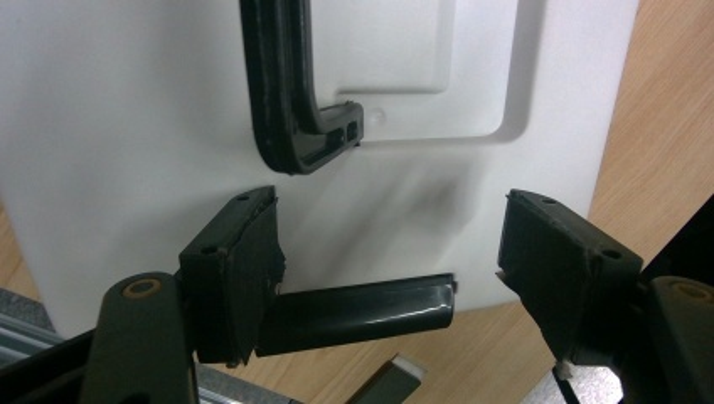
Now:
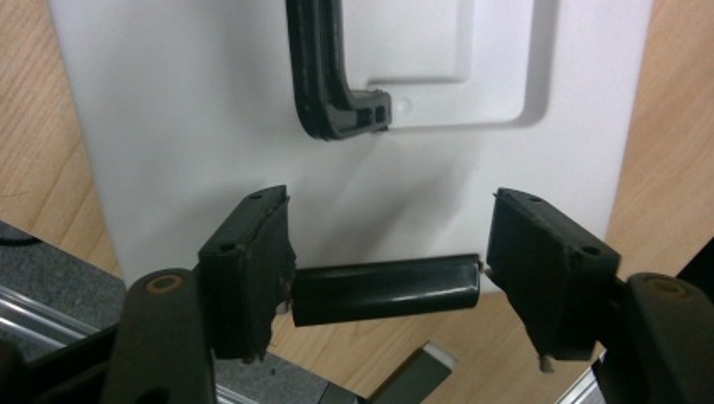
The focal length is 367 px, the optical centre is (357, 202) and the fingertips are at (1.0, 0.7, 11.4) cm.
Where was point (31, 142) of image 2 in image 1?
out of view
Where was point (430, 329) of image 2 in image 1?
[399, 342]
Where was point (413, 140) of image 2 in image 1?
[387, 155]
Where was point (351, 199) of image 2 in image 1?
[318, 221]
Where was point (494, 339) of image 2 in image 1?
[463, 348]
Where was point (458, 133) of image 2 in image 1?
[436, 147]
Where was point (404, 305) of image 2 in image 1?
[377, 327]
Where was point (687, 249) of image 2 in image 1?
[647, 252]
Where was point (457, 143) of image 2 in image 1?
[434, 158]
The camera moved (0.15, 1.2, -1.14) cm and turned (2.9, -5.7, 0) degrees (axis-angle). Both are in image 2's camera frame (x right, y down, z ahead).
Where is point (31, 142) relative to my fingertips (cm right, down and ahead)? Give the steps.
In image 1: out of view, so can't triangulate
Depth by eye ≈ 12.7 cm
Right of the camera = (x − centre x) × depth ÷ focal length = (31 − 357) × 12.7 ÷ 367 = -11.3 cm
Down from the camera = (y − centre y) × depth ÷ focal length = (142 − 202) × 12.7 ÷ 367 = -2.1 cm
Offset = (right, down, depth) − fingertips = (-11.3, -2.1, 12.7) − (1.0, 0.7, 11.4) = (-12.3, -2.8, 1.3) cm
Would closing now pinch that exact spot? no
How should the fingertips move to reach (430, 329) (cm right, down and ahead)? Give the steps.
In image 1: (399, 342)
Lens distortion: small
Without the rotation = (399, 342) rotated by (-2.9, 5.7, 0) degrees = (438, 366)
Parallax in y = 366 − 329 = 37 px
Pixels from centre = 366 − 202 = 164 px
Depth = (focal length × move down − pixels from centre × move ahead) ÷ parallax = (367 × 1.2 − 164 × (-1.14)) ÷ 37 = (440.4 − (-186.96)) ÷ 37 = 627.36 ÷ 37 = 17.0 cm
Right of the camera = (x − centre x) × depth ÷ focal length = (430 − 357) × 17.0 ÷ 367 = 3.4 cm
Down from the camera = (y − centre y) × depth ÷ focal length = (329 − 202) × 17.0 ÷ 367 = 5.9 cm
Offset = (right, down, depth) − fingertips = (3.4, 5.9, 17.0) − (1.0, 0.7, 11.4) = (2.4, 5.2, 5.6) cm
Would closing now pinch that exact spot? no
